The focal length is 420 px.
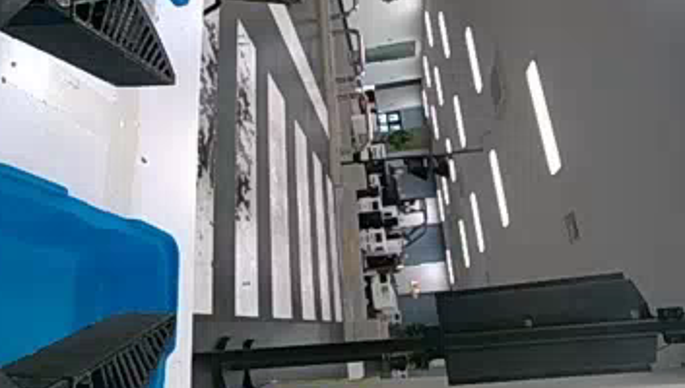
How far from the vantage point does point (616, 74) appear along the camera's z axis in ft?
10.050

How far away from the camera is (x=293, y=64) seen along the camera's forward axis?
16.961 ft

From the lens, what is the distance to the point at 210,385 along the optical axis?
2.166 m

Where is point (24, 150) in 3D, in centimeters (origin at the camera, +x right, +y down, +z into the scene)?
(-28.1, -3.9, 35.8)

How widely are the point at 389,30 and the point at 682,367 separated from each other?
595.6 cm

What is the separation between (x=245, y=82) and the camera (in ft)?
10.762

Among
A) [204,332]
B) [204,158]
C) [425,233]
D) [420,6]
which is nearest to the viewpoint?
[204,332]

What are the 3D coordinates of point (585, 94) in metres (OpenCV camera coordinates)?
(2.019, -0.834, 3.573)

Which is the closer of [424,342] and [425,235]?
[424,342]

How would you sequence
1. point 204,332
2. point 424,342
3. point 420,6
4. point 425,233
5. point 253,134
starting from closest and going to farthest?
point 424,342 → point 204,332 → point 253,134 → point 420,6 → point 425,233

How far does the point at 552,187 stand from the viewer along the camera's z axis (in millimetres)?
4517

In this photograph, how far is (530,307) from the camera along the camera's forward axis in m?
1.559

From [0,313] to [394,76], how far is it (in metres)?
7.255

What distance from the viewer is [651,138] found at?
2.762 meters

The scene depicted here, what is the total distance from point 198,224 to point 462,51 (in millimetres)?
5839

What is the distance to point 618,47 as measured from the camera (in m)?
3.002

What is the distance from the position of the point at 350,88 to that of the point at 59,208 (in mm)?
7180

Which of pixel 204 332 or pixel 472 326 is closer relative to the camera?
pixel 472 326

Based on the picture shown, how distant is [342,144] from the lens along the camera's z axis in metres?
7.442

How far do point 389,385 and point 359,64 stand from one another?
577.0 centimetres

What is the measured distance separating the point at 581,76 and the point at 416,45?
382.0 cm

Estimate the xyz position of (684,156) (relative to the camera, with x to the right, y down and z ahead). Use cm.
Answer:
(196.1, -21.7, 248.0)

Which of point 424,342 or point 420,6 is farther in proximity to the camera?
point 420,6
